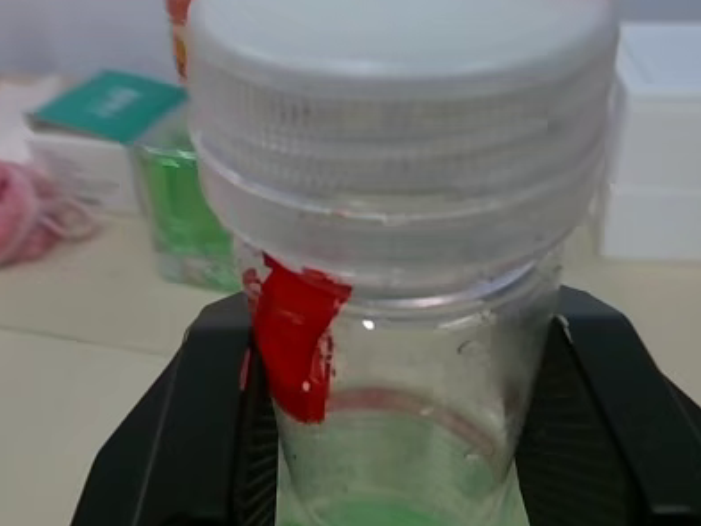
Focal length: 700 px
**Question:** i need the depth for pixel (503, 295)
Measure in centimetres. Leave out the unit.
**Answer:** 6.4

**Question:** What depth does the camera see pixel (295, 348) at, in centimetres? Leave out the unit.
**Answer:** 6.6

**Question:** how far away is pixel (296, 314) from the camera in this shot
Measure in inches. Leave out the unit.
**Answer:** 2.5

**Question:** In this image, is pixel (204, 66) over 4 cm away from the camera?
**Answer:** Yes

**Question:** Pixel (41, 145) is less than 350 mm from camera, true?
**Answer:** No

